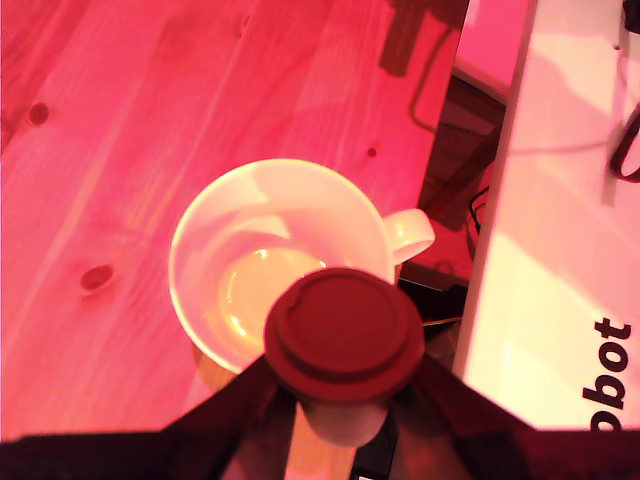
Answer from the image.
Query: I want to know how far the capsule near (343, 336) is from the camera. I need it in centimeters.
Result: 9 cm
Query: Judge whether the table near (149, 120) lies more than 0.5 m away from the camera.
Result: nope
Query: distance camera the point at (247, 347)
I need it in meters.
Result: 0.23 m
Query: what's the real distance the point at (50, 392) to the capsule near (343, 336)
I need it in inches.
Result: 8 in
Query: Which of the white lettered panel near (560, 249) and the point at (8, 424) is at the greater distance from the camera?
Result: the white lettered panel near (560, 249)
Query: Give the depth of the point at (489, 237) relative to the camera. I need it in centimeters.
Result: 26 cm
